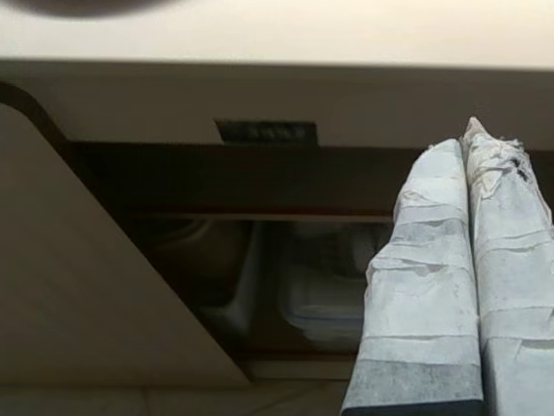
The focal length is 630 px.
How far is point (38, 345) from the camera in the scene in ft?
3.149

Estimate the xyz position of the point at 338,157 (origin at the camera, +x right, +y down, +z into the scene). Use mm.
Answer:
(80, -64, 809)

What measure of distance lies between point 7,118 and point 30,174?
71 mm

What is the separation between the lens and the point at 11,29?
38.4cm

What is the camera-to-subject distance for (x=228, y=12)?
1.223ft

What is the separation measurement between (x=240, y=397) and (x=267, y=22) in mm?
940

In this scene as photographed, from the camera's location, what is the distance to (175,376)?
1.101 m

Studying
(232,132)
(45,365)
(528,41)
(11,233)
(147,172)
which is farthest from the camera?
(45,365)

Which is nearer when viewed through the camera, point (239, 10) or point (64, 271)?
point (239, 10)

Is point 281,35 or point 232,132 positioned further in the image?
point 232,132

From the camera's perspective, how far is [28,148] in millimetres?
459

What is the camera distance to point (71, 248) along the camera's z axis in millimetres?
613

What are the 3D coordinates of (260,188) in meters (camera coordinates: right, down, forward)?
(-0.017, -0.024, 0.810)

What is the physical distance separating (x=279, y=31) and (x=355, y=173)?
44.2 cm

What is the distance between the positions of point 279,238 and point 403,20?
63.6 centimetres

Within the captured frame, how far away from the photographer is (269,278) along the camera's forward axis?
1.078 metres

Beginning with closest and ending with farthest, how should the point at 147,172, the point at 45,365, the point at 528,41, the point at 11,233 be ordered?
1. the point at 528,41
2. the point at 11,233
3. the point at 147,172
4. the point at 45,365

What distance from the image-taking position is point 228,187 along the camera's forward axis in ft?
2.644

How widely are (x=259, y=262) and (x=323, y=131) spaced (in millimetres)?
628

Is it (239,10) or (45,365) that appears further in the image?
(45,365)

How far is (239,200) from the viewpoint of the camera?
2.648 ft

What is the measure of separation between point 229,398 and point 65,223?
0.719m

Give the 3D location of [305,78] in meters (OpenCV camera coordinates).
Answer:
(0.017, -0.073, 0.360)
